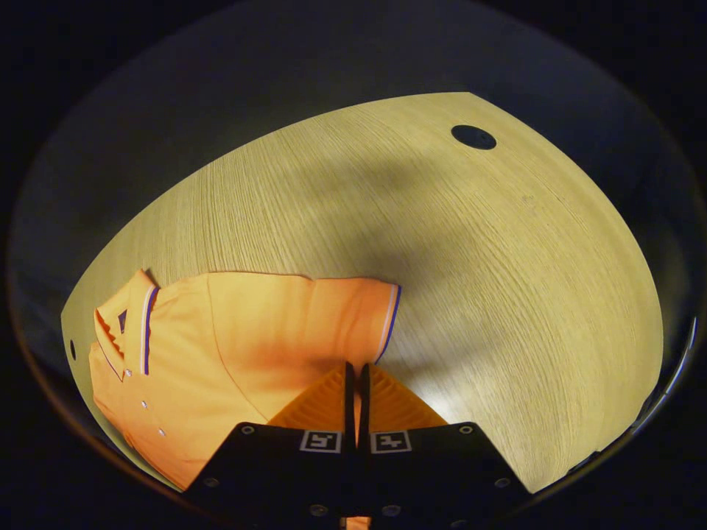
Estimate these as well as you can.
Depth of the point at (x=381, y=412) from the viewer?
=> Around 9cm.
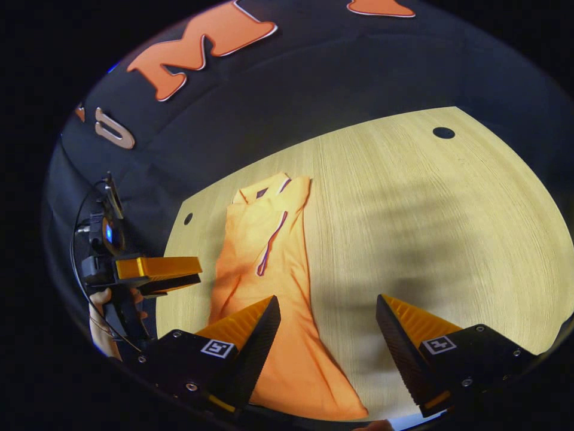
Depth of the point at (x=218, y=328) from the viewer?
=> Around 10cm.
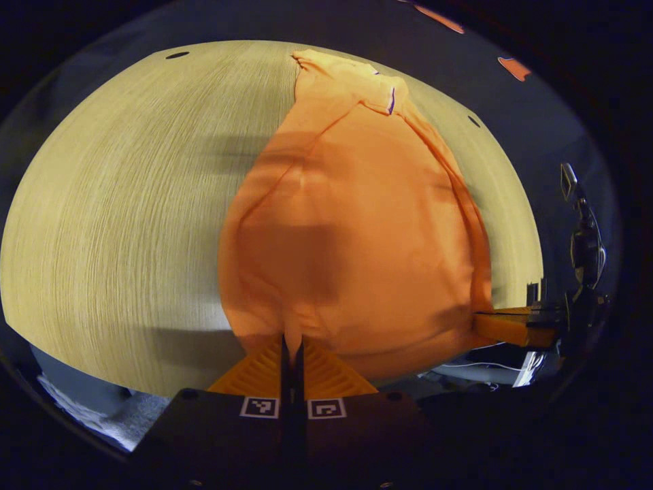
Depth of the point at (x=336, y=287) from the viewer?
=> Around 16cm.
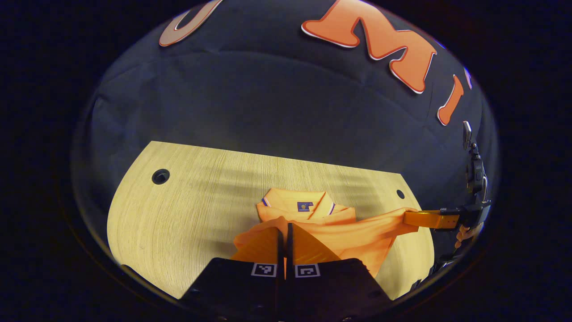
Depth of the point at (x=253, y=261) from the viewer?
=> Around 7cm.
